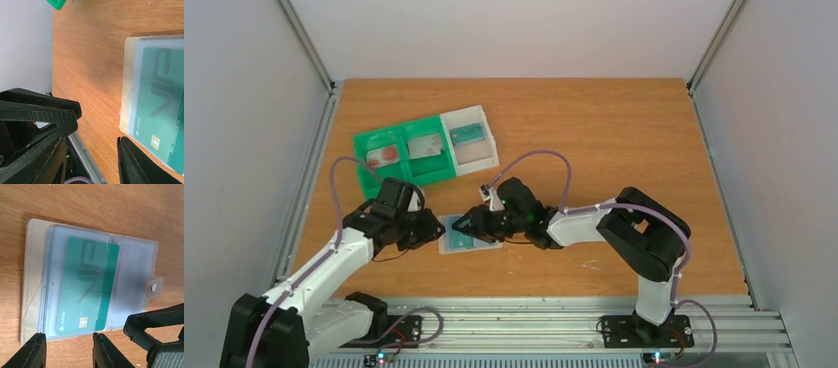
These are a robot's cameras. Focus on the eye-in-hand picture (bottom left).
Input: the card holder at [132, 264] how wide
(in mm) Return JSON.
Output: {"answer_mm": 98}
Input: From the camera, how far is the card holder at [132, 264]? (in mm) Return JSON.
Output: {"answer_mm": 183}
